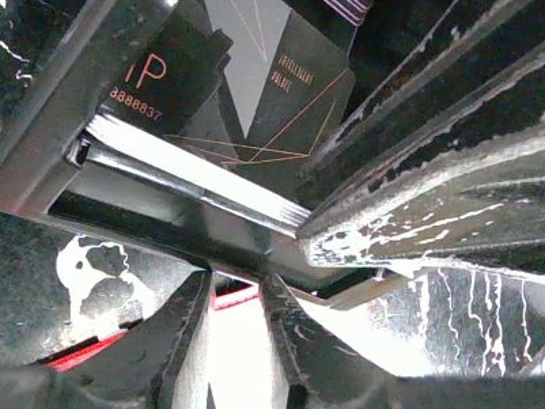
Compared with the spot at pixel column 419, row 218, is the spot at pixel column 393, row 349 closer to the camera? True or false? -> False
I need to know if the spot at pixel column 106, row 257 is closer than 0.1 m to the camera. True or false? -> False
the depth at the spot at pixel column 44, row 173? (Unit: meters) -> Around 0.100 m
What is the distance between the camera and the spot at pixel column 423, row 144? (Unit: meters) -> Around 0.083 m
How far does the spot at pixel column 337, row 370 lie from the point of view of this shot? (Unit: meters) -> Around 0.080 m
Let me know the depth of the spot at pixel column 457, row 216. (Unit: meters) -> Around 0.084 m
